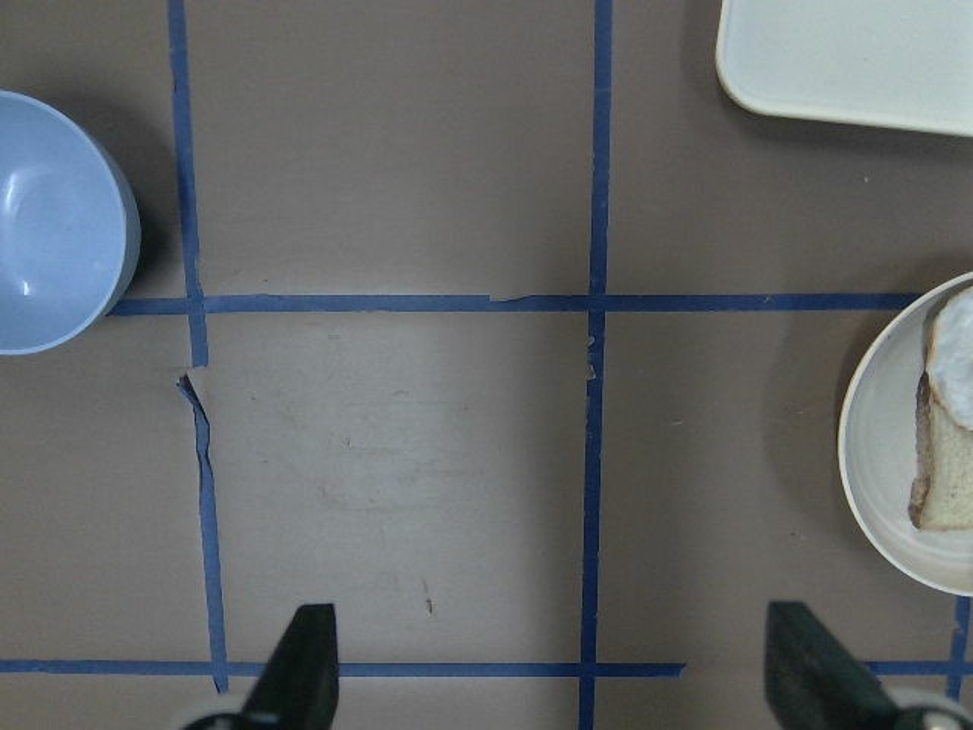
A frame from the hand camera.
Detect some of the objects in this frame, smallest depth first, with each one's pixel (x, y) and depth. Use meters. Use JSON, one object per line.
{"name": "white tray", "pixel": [906, 64], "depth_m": 0.397}
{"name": "light blue bowl", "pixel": [70, 234], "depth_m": 0.412}
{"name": "bread slice", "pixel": [941, 496], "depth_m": 0.419}
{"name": "white plate", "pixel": [877, 437], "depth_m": 0.425}

